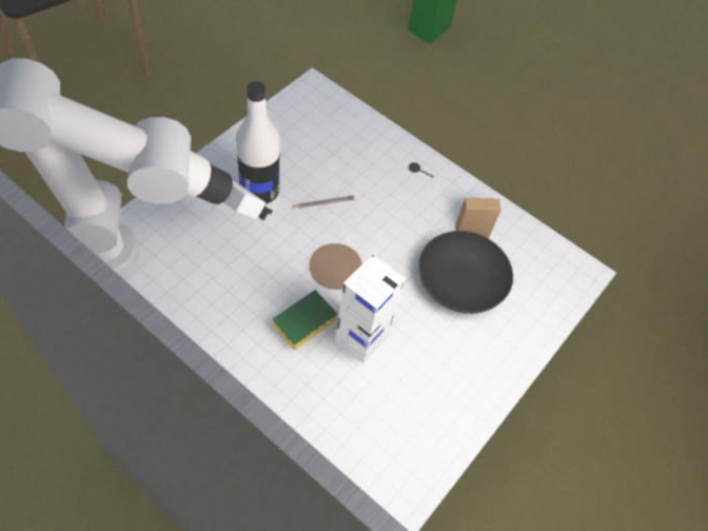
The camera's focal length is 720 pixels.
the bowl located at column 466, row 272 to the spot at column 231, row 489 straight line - 2 ft
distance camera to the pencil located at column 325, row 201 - 5 ft
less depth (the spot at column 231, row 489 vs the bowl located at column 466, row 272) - The spot at column 231, row 489
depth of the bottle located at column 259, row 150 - 4 ft
